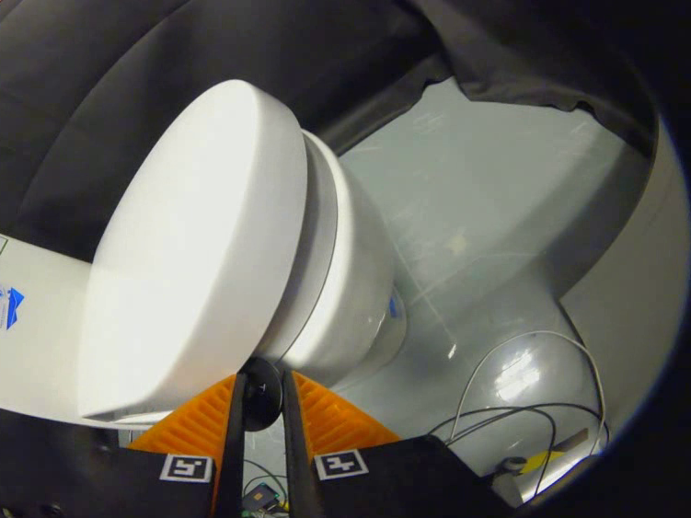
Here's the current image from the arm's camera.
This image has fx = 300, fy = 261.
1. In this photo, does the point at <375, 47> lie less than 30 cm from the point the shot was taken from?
no
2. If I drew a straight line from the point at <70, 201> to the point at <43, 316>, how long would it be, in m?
approx. 0.412 m
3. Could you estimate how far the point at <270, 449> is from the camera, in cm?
approx. 48.8 cm
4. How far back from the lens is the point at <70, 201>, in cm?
approx. 50.0 cm
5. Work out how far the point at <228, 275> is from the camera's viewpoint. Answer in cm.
approx. 11.2 cm
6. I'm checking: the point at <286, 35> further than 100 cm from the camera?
no
